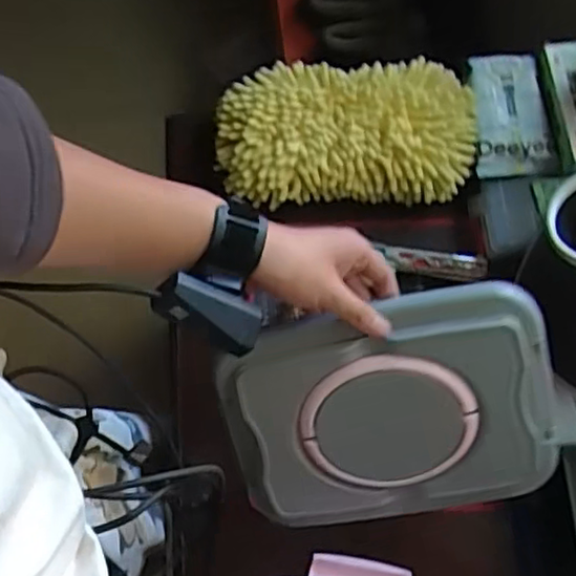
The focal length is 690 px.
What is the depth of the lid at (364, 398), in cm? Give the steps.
Endpoints: (228, 434), (554, 380)
Physical span ~ 25.6 cm
Span in the image = sqrt((554 - 228)**2 + (434 - 380)**2) = 330 px
Depth = focal length * physical span / span in the image = 690 * 25.6 / 330 = 53.5 cm
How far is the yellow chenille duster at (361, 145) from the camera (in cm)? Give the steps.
Endpoints: (215, 138), (477, 132)
Physical span ~ 27.1 cm
Span in the image = sqrt((477 - 215)**2 + (138 - 132)**2) = 262 px
Depth = focal length * physical span / span in the image = 690 * 27.1 / 262 = 71.4 cm
